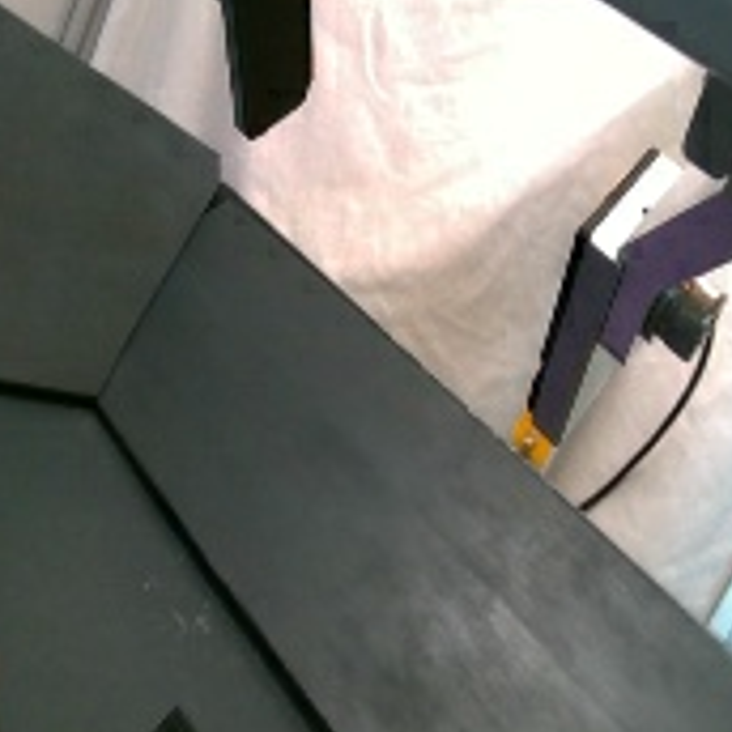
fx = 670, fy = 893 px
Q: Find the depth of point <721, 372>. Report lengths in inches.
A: Around 20.2 inches.
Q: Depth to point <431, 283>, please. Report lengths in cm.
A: Close to 60.7 centimeters.
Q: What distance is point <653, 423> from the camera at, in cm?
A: Maybe 53.7 centimeters.
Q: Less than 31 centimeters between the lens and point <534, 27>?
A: no
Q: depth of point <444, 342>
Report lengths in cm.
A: Roughly 59.8 centimeters from the viewpoint.
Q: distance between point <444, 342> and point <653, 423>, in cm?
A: Best guess: 17.9 centimeters.
